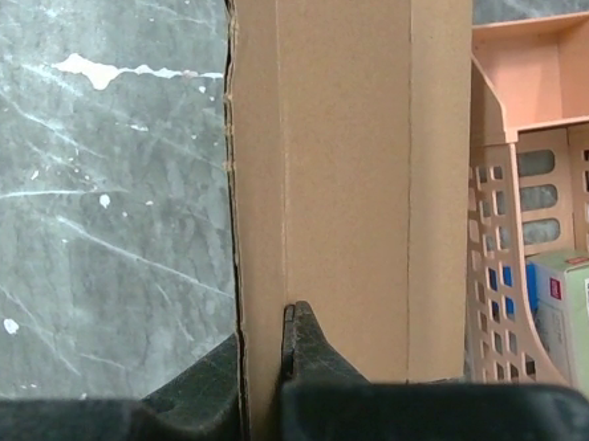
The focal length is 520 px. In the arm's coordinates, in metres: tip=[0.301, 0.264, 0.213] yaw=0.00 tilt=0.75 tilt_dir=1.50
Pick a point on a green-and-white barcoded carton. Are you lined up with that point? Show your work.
Green-and-white barcoded carton: at (580, 319)
Where the gripper would land, going straight down: (289, 276)
Error right in the image ≈ 0.177 m
Error up in the image ≈ -0.047 m
Image right, in the arm's axes = (cos(yaw), sin(yaw)) = (cos(0.00), sin(0.00)) = (1.000, 0.000)
Image up, in the arm's axes = (-sin(yaw), cos(yaw)) = (0.000, 1.000)
Move = error right × image right + error up × image up = 0.177 × (1.000, 0.000) + (-0.047) × (0.000, 1.000) = (0.177, -0.047) m
Goal = tip + move = (0.301, 0.264) + (0.177, -0.047) = (0.478, 0.217) m
Length of the move = √(0.177² + (-0.047)²) = 0.183 m
Lined up (within 0.02 m)? 0.183 ≥ 0.02, so no
